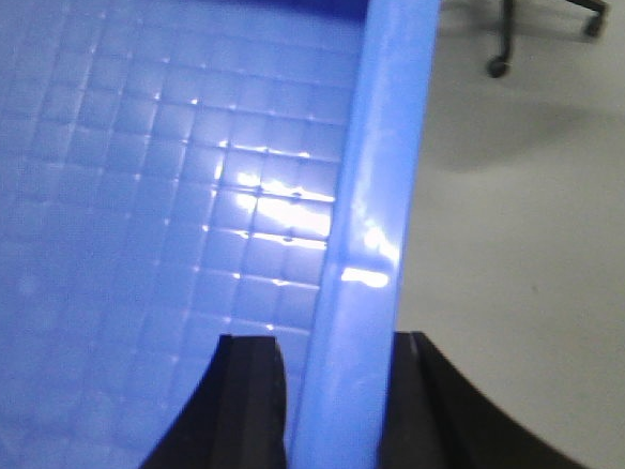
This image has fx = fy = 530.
1. Need to know if the spot at x=377, y=95 is further from the camera than the gridded bin floor located at x=135, y=199. True or false?
False
2. is the spot at x=367, y=364 further away than 45mm from cam
True or false?
True
3. How far away from the viewer does the spot at x=354, y=305 sit?
Around 134mm.
4. Can you tell how far the spot at x=206, y=148 is from the camera?
Around 273mm.
5. Tell me the distance between the camera and the spot at x=486, y=244.
That's 1222mm.
6. Given the spot at x=203, y=192 and the spot at x=284, y=405, return the one closer to the camera.
That's the spot at x=284, y=405.
